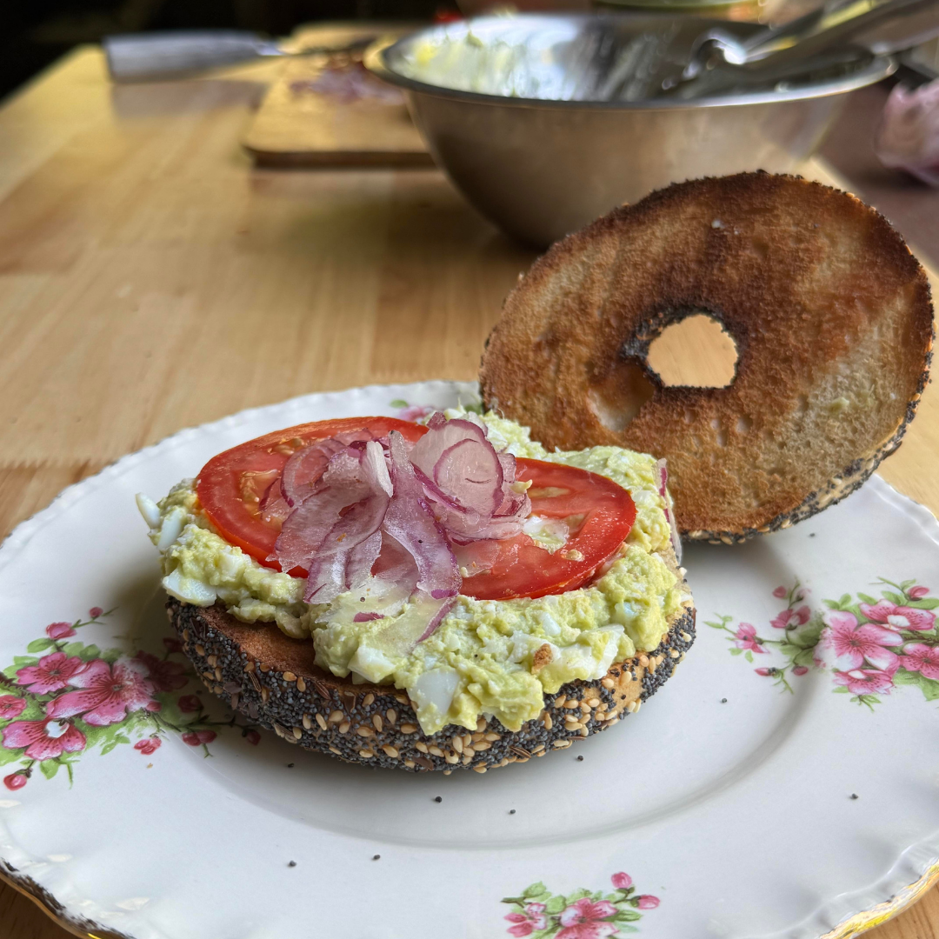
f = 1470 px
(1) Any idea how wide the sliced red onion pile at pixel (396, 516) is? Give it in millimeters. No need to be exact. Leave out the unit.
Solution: 52
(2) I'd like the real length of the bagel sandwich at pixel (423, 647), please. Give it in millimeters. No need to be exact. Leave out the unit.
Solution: 108
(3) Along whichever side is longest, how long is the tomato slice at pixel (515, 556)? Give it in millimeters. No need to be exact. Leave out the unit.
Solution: 92
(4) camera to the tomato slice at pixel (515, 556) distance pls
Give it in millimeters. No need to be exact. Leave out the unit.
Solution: 304
